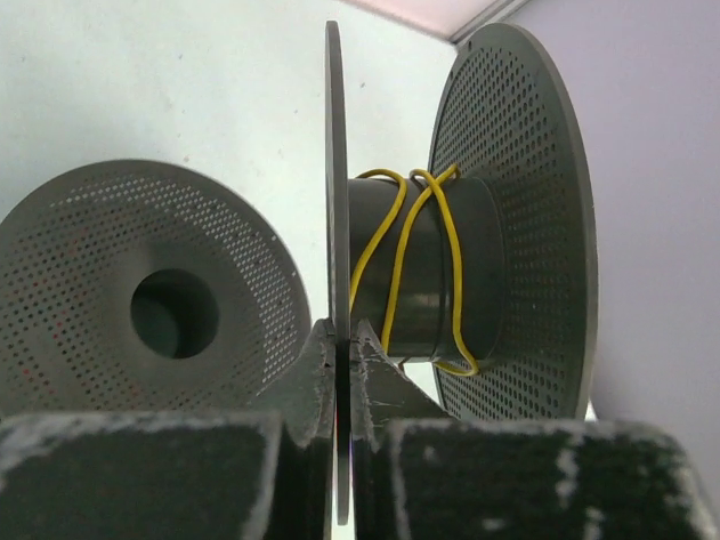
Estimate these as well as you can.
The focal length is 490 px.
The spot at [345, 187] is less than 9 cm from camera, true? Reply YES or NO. NO
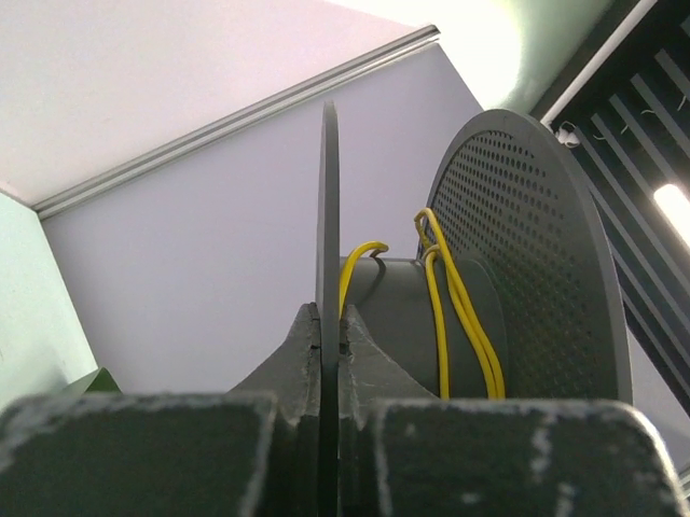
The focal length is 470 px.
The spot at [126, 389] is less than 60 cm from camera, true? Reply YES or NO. NO
